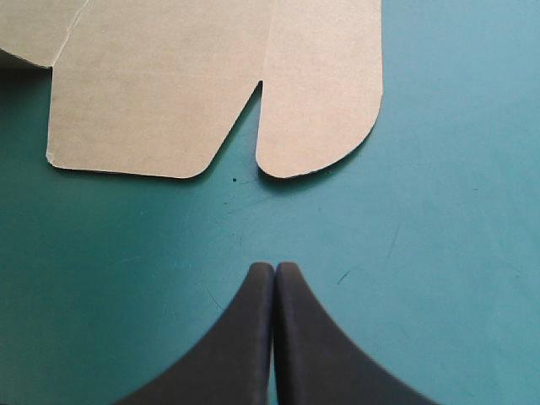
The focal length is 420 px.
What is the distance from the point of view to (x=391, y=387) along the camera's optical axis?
6.4 cm

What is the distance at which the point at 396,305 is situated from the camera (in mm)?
216

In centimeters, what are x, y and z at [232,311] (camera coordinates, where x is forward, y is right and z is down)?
(9.0, -0.8, 2.8)

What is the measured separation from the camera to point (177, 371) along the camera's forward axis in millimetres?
68

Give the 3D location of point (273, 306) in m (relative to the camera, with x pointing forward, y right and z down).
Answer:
(0.098, 0.001, 0.029)

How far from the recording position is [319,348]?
76mm

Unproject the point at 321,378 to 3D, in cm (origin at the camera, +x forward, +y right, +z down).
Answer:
(6.6, 0.8, 3.1)

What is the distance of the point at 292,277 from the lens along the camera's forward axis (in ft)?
0.35

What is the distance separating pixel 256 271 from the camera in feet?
0.36

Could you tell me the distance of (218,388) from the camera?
6.2 centimetres

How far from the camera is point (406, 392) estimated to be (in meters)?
0.06

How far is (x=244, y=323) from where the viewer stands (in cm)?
8.5
